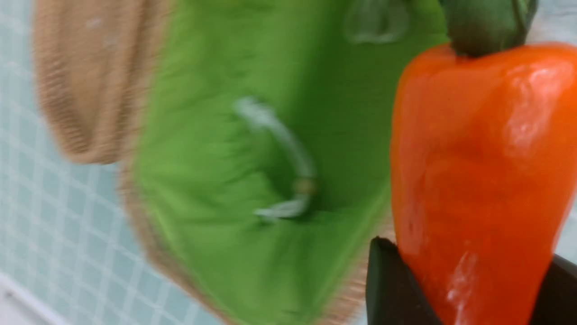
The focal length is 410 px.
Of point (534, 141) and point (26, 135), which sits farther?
point (26, 135)

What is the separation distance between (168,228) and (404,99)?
20.0cm

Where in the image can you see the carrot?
(473, 157)

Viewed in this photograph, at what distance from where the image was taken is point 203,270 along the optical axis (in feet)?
0.88

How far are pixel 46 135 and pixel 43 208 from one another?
4.35 inches

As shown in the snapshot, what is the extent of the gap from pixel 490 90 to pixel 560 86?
0.040 feet

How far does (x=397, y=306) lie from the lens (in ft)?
0.28

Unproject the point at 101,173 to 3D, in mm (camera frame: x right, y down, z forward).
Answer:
(-214, 6, 461)

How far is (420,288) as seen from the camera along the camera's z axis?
0.09m

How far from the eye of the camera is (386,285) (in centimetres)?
9.2

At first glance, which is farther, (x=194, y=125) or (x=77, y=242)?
(x=77, y=242)

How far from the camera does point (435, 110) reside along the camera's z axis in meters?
0.09

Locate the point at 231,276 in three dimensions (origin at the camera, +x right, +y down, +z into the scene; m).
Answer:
(-0.041, 0.075, 0.278)

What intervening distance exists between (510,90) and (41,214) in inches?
23.36

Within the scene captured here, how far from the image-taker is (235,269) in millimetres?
284

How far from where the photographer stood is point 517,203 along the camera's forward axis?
0.09 meters

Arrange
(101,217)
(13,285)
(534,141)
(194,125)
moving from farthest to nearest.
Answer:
1. (13,285)
2. (101,217)
3. (194,125)
4. (534,141)

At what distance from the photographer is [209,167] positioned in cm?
29.1
